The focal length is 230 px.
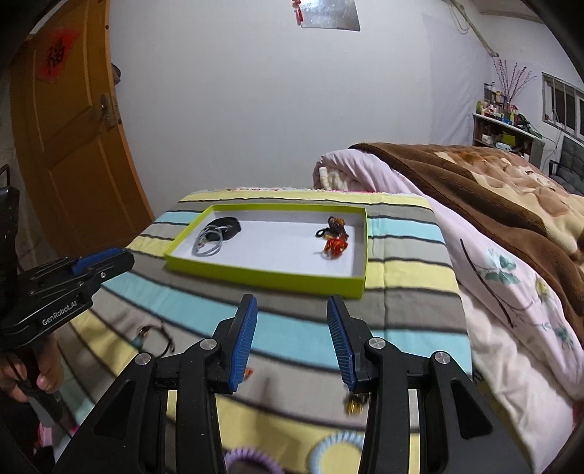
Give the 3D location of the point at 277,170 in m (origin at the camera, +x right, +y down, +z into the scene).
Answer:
(-0.082, -0.466, 1.353)

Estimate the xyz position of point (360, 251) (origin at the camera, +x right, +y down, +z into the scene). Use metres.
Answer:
(0.096, 0.009, 0.297)

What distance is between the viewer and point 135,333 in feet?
0.73

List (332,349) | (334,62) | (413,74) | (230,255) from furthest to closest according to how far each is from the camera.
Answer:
(413,74)
(334,62)
(230,255)
(332,349)

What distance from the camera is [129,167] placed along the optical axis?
0.81 meters

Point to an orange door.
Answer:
(73, 128)

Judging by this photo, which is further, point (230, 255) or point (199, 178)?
point (199, 178)

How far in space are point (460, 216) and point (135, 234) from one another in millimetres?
1384

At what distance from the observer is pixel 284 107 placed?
1.13 meters

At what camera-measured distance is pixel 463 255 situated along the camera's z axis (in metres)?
0.33

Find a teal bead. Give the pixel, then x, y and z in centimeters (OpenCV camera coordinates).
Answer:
(137, 342), at (-18.3, 11.7, 20.5)

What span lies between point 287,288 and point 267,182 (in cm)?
122.5

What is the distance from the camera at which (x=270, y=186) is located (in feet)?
4.60

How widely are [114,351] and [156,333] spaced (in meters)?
0.07

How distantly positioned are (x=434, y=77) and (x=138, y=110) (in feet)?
6.85

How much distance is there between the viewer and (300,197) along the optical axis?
44.4cm

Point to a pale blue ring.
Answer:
[334, 454]

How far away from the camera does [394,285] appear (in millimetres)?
237

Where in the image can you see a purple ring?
(248,461)

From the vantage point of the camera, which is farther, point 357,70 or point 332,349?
point 357,70

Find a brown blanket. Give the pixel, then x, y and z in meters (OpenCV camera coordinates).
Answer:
(475, 182), at (0.508, -0.171, 0.445)

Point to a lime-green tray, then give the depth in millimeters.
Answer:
(263, 274), 248 millimeters

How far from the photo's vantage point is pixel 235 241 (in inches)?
13.83
